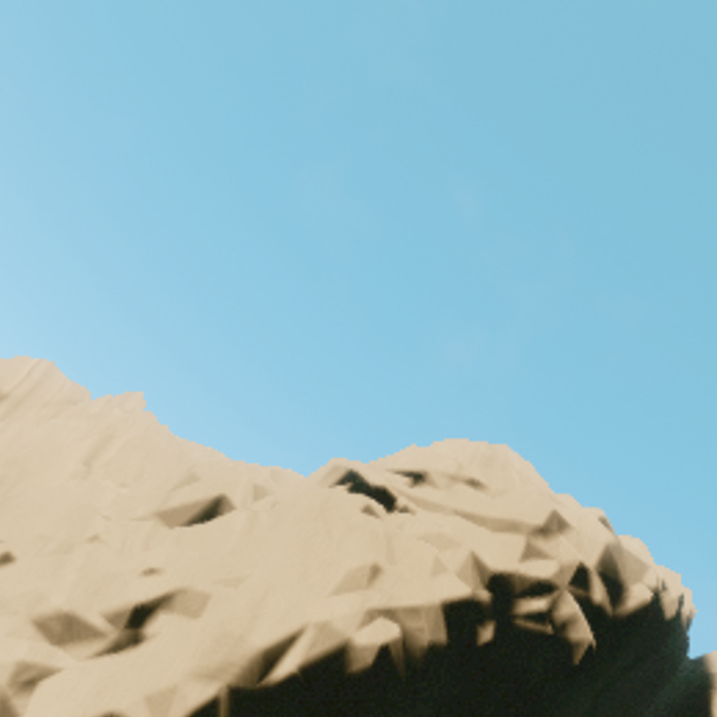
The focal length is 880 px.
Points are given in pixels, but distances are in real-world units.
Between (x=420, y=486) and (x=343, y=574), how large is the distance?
475 centimetres

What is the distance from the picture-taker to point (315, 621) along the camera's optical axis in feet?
46.0

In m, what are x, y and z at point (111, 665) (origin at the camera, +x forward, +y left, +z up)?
(14.10, 3.88, -4.77)

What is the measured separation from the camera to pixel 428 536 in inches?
690

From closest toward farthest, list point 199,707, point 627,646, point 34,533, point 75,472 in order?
point 199,707 → point 34,533 → point 627,646 → point 75,472

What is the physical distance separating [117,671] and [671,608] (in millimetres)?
12168

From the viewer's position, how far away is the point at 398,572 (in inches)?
619

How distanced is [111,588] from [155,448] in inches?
455

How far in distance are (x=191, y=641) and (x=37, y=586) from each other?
3005 millimetres

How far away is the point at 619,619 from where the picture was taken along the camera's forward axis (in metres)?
18.7

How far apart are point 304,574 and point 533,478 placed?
7.17m

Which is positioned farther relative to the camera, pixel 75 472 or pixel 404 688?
pixel 75 472

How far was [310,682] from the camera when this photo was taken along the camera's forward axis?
13717mm

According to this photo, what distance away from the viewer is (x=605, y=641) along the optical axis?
18500mm

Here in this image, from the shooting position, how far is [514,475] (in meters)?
20.2

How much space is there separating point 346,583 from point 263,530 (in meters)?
2.80

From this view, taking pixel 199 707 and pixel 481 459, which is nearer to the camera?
pixel 199 707

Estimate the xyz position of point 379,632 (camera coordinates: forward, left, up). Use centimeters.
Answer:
(1409, -30, -423)

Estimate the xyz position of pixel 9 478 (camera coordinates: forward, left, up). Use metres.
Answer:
(24.42, 9.65, -3.27)

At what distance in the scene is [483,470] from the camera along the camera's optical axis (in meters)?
20.2

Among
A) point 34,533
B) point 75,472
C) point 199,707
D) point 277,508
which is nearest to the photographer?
point 199,707

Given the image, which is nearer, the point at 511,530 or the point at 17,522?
the point at 17,522

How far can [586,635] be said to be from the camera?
58.0ft
